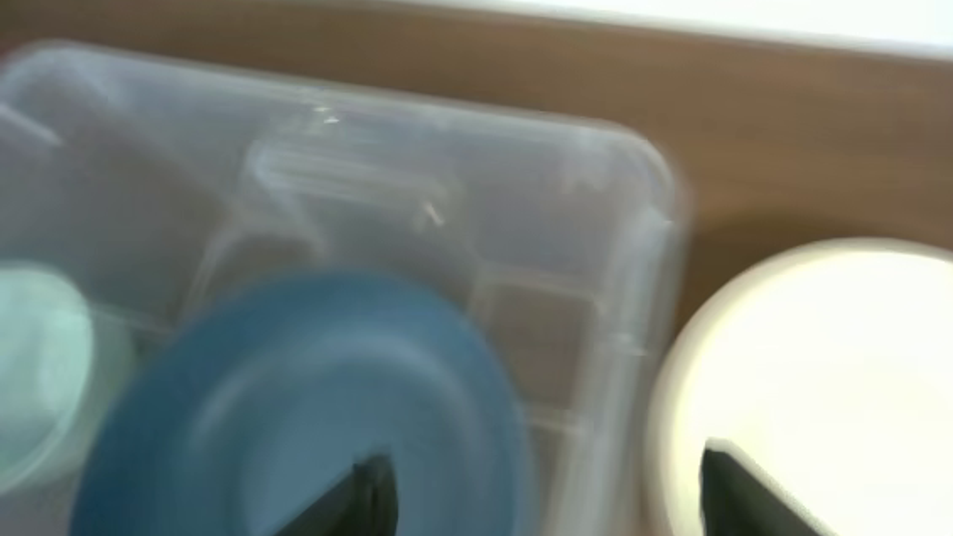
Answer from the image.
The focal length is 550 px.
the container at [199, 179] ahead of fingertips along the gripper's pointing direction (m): 0.212
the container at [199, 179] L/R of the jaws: left
